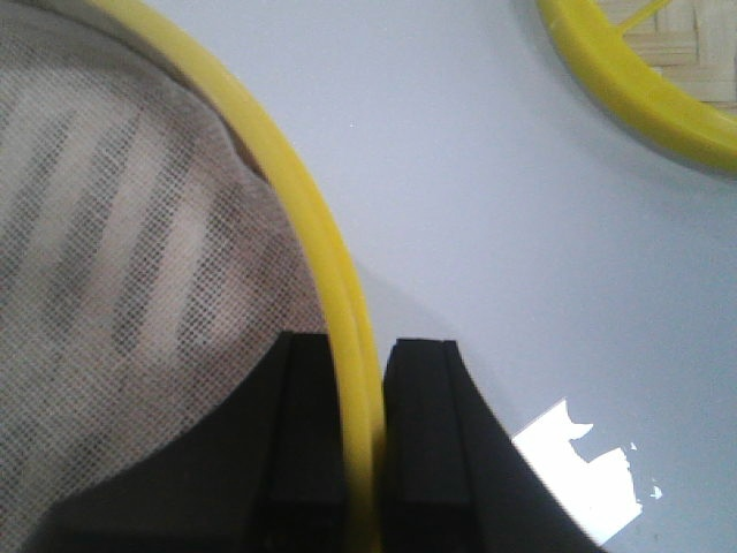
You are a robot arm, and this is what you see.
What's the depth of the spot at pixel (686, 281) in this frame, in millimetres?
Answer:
It's roughly 244 millimetres from the lens.
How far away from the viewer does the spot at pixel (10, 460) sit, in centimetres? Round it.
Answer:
Around 14 centimetres.
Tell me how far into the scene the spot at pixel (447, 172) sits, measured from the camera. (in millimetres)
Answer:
Close to 247 millimetres.
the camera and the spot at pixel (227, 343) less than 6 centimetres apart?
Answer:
no
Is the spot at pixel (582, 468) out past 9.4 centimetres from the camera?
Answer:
yes
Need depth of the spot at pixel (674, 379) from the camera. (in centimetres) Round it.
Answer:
It's about 23 centimetres away.
